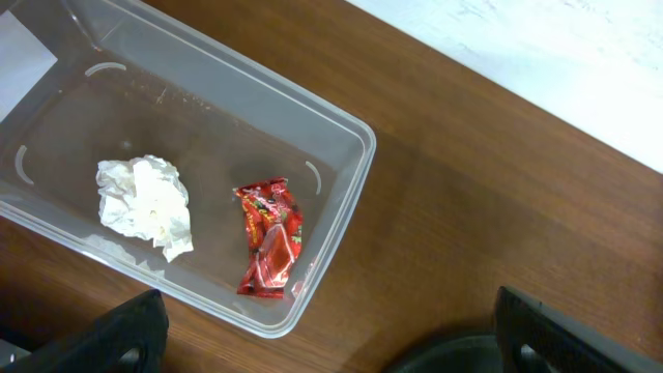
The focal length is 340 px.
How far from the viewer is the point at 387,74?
1.395ft

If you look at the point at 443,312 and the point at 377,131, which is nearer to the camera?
the point at 443,312

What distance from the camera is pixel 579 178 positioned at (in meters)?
0.449

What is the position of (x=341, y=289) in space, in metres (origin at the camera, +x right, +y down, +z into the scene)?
(0.009, 0.105, 0.347)

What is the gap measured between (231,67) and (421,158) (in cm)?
23.5

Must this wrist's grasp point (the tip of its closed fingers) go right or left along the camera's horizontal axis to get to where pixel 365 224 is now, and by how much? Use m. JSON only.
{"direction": "right", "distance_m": 0.037}

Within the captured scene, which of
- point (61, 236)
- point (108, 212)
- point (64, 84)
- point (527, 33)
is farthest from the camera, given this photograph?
point (527, 33)

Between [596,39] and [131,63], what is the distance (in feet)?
1.620

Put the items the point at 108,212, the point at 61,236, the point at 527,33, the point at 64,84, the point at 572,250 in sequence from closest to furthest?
1. the point at 61,236
2. the point at 108,212
3. the point at 64,84
4. the point at 527,33
5. the point at 572,250

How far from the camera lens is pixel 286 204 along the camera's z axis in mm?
323

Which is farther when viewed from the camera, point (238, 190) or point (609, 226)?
point (609, 226)

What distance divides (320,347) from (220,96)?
0.273 m

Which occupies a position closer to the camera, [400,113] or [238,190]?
[238,190]

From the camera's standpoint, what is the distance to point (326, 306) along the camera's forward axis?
0.340 meters

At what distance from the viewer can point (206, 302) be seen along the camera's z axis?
0.303 m

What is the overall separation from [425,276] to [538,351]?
1.004 ft

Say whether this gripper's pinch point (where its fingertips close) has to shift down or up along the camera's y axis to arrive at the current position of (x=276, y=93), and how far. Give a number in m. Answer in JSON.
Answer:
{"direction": "up", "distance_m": 0.117}

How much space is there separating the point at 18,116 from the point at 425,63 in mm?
446

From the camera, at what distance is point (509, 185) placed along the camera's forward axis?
42.2cm

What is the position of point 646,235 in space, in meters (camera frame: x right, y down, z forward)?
(0.425, 0.065, 0.450)

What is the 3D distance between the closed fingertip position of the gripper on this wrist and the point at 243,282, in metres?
0.239

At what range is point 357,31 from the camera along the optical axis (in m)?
0.432

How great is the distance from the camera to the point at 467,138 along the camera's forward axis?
1.399ft

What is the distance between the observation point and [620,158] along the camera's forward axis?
1.553 ft

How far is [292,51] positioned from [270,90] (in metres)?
0.132

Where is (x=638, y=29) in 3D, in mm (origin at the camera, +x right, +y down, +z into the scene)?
(300, -155, 327)

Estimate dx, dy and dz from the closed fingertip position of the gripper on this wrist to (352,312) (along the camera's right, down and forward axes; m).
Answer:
(0.022, 0.094, 0.248)
